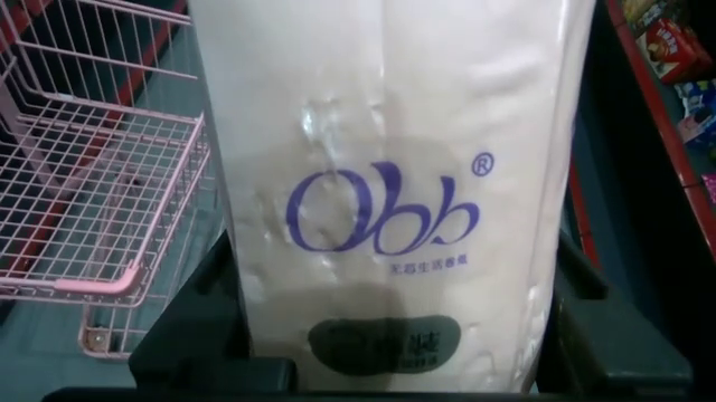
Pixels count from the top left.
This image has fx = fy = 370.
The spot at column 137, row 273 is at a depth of 0.44 m.
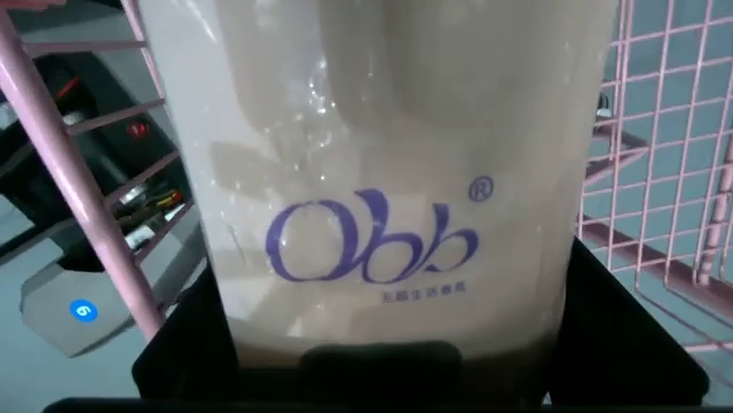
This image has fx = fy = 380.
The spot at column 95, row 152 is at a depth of 0.62 m.
